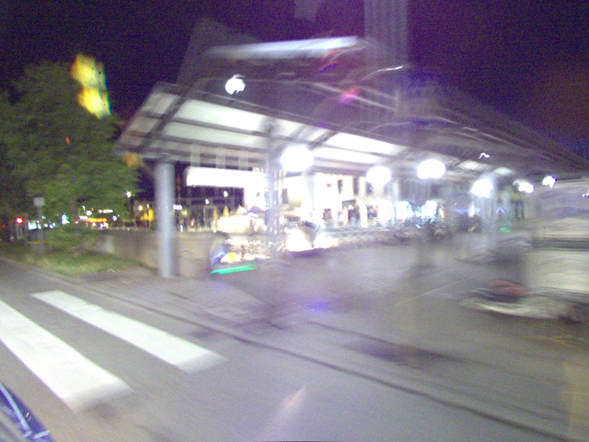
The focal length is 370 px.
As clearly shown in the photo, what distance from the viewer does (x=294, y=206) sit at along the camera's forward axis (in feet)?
132

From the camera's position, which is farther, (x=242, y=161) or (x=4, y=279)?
(x=242, y=161)

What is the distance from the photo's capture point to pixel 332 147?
14408 millimetres

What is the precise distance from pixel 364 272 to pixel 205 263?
12.3ft

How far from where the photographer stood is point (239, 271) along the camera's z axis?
920 centimetres

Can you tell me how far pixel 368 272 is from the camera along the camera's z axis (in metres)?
8.66

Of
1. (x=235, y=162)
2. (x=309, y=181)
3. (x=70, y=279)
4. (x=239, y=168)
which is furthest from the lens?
(x=309, y=181)

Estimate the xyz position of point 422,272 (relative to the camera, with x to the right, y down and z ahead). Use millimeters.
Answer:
(2994, 1179, 8521)

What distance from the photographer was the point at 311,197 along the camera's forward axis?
45.6 metres

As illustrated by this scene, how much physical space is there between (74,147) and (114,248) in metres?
3.47

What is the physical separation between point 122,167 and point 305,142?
6683mm

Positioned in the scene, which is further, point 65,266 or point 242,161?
point 242,161

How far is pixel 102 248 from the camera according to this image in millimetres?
14188

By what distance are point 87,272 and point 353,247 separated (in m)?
9.05

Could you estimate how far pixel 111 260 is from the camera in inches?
421

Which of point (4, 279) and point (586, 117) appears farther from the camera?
point (4, 279)

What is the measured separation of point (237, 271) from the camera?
919 centimetres

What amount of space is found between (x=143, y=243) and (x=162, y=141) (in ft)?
9.72

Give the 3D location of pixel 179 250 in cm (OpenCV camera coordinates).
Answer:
(-291, 72, 935)

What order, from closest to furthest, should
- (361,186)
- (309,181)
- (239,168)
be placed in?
(239,168) → (361,186) → (309,181)

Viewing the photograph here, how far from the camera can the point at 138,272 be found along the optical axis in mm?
9551

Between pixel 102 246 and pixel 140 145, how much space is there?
5715mm

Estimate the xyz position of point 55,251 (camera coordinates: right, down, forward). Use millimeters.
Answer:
(-8793, 1094, 13720)
